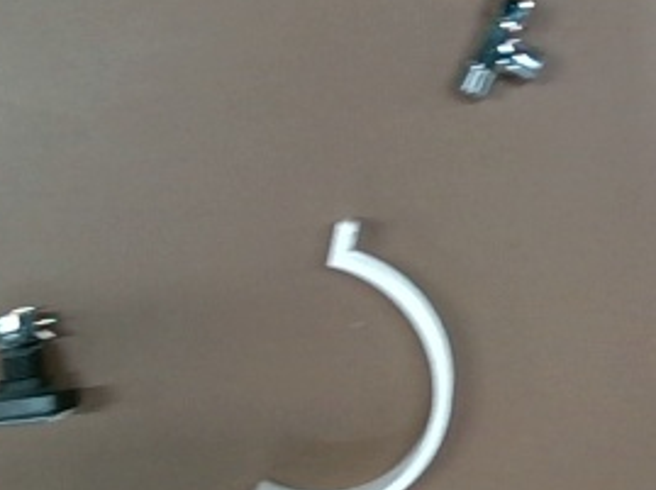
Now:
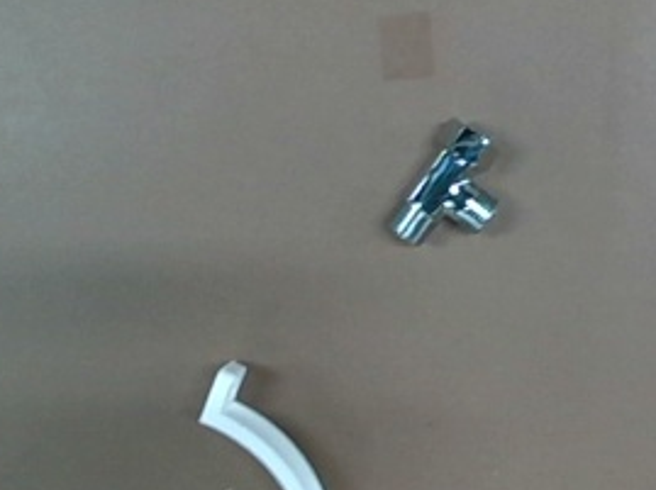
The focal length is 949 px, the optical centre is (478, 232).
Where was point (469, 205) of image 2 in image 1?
[520, 61]
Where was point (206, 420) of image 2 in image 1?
[332, 265]
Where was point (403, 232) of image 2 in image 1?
[469, 91]
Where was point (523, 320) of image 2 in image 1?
[576, 150]
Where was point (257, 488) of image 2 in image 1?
[381, 317]
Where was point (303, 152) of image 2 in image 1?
[378, 38]
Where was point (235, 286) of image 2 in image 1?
[339, 156]
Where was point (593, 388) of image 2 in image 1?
[641, 198]
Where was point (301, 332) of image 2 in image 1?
[397, 187]
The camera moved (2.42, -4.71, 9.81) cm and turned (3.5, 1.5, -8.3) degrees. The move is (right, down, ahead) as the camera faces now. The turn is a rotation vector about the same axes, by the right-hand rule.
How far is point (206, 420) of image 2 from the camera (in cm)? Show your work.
Same point in image 1: (332, 265)
Lens distortion: small
With the camera's turn undone = (332, 265) rotated by (-3.5, -1.5, 8.3) degrees = (299, 300)
Shift in y = 300 - 420 = -120 px
Pixels from centre = 300 - 232 = 68 px
Depth = (focal length · move down - pixels from centre · move ahead) / shift = (949 · (-4.71) - 68 · 9.81) / (-120) = (-4469.79 - 667.08) / (-120) = -5136.87 / (-120) = 42.8 cm
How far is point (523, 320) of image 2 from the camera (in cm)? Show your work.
Same point in image 1: (576, 150)
Lens distortion: small
With the camera's turn undone = (576, 150) rotated by (-3.5, -1.5, 8.3) degrees = (557, 221)
Shift in y = 221 - 320 = -99 px
Pixels from centre = 221 - 232 = -11 px
Depth = (focal length · move down - pixels from centre · move ahead) / shift = (949 · (-4.71) - (-11) · 9.81) / (-99) = (-4469.79 - (-107.91)) / (-99) = -4361.88 / (-99) = 44.1 cm
